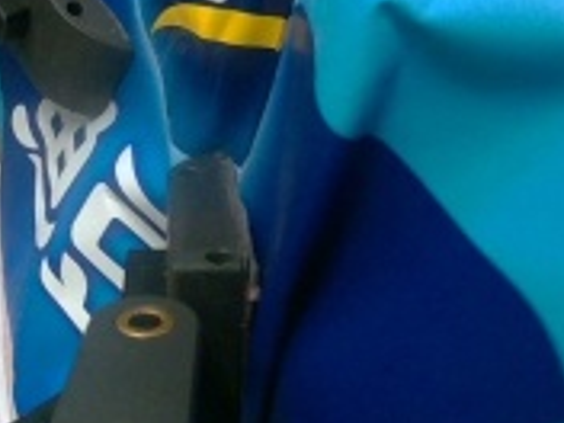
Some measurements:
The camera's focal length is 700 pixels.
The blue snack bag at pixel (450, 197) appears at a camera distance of 5.9 centimetres.
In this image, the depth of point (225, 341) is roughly 8.5 centimetres.
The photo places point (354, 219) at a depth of 6.8 centimetres.
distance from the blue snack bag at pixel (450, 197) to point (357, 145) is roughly 1.0 centimetres
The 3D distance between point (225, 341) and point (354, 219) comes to 2.7 centimetres.
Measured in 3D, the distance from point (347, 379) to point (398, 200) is 1.8 centimetres.
